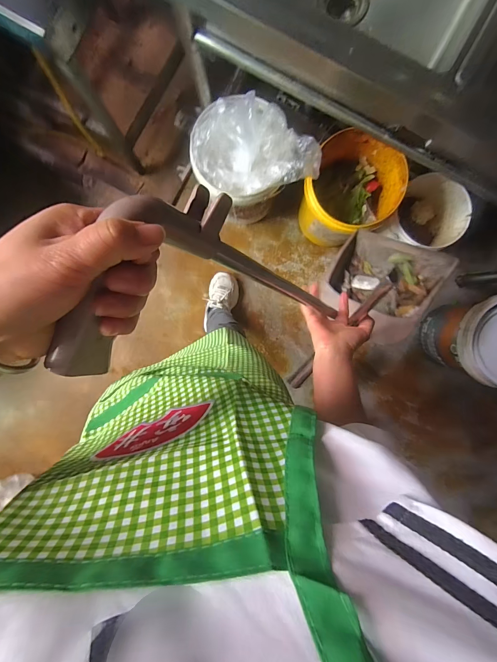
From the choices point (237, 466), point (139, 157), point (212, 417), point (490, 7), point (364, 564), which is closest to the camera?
point (364, 564)

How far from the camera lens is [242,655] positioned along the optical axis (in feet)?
0.441

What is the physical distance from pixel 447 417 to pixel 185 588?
57.53 inches

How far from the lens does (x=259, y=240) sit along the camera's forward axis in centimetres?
130.4

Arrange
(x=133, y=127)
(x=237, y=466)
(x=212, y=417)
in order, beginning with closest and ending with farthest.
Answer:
(x=237, y=466), (x=212, y=417), (x=133, y=127)

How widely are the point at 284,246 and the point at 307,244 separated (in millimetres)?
92

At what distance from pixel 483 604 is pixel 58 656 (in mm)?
189

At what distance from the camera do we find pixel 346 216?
3.664ft

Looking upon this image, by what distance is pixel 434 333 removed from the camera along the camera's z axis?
1.209 meters

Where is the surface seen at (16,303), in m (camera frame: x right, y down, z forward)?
(-0.115, -0.014, 0.156)

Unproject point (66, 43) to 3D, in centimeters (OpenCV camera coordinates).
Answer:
(-40.9, -64.8, 70.9)

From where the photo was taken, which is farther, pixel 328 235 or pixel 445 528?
pixel 328 235

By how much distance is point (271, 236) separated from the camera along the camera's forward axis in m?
1.298

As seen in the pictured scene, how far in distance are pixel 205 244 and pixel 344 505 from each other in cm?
20.0

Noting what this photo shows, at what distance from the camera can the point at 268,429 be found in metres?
0.260

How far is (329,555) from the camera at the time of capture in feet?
0.533

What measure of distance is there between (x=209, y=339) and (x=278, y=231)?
28.05 inches

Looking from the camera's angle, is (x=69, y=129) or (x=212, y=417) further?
(x=69, y=129)

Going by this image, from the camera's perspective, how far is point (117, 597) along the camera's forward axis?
15.9cm

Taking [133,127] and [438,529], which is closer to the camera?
[438,529]

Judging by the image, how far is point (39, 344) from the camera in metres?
0.190

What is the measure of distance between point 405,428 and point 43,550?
4.713 ft

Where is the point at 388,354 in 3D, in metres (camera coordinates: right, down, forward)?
(0.578, 0.097, 1.300)
